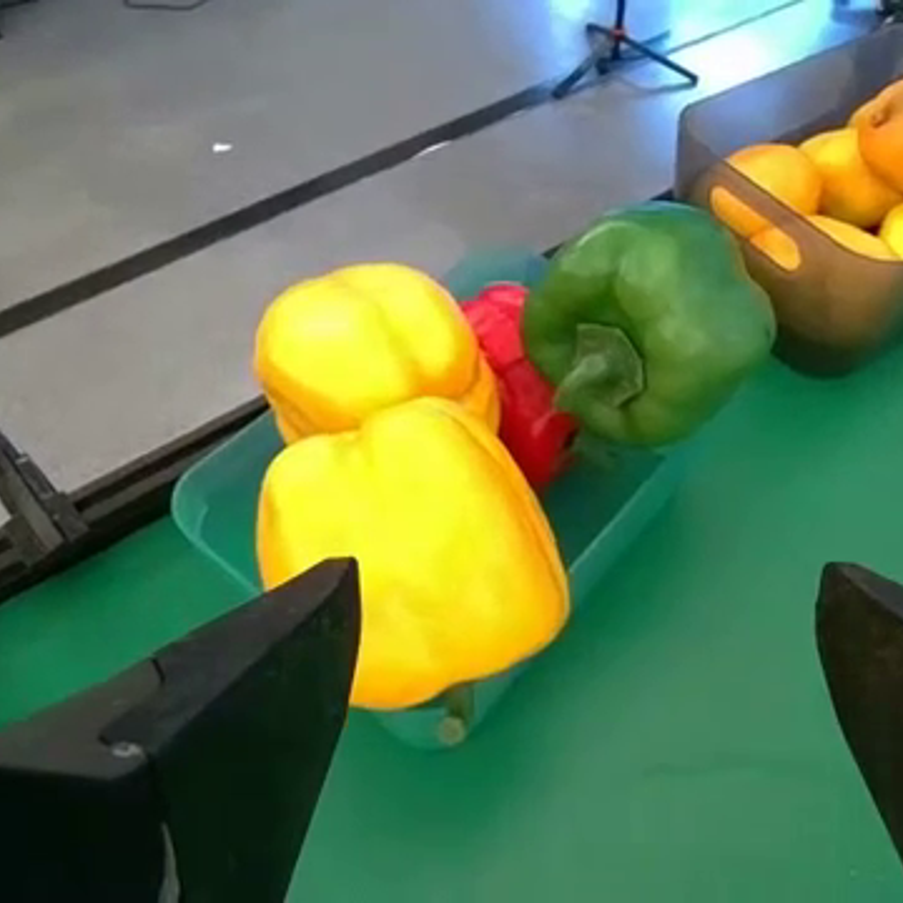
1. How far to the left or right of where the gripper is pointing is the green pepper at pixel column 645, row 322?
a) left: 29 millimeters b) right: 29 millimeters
b)
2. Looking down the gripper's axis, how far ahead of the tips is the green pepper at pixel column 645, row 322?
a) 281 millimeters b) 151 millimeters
b)
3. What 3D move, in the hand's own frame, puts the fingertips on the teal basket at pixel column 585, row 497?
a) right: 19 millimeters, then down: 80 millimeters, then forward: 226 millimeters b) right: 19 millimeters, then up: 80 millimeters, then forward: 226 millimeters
a)
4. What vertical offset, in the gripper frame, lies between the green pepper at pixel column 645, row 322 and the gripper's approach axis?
Up: 10 millimeters.
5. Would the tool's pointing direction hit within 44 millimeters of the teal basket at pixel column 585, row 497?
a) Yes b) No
b)
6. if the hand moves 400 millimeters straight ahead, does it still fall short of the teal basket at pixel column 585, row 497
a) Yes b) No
b)
